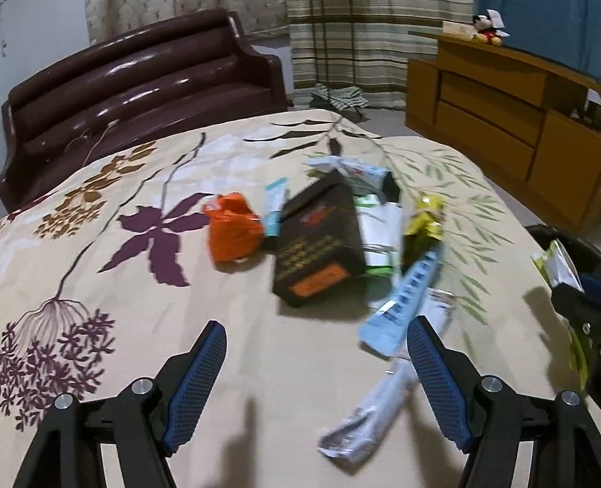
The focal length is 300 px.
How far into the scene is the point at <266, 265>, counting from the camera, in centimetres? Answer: 21.1 cm
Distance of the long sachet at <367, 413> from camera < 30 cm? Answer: yes
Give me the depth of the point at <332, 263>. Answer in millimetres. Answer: 156 mm
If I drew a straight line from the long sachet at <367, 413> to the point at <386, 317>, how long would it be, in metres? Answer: 0.057 m
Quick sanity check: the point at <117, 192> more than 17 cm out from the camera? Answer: yes
